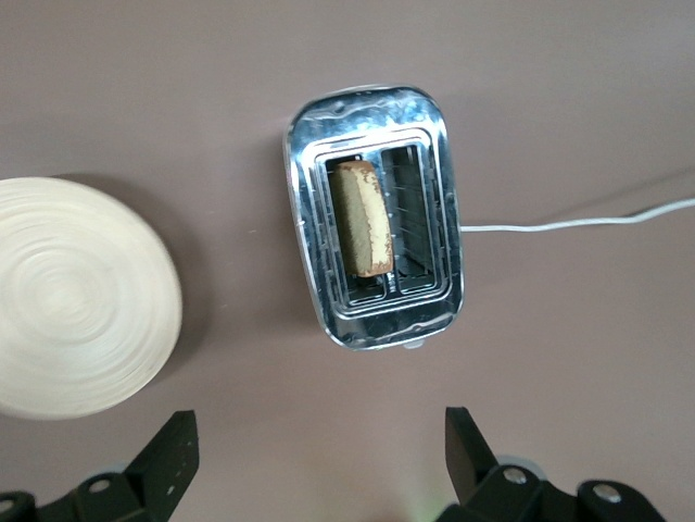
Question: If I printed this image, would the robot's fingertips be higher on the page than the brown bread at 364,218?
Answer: no

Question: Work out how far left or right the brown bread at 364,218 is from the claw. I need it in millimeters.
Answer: right 26

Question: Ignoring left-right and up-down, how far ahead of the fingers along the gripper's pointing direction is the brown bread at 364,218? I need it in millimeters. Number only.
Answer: 223

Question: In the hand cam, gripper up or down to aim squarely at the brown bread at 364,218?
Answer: up

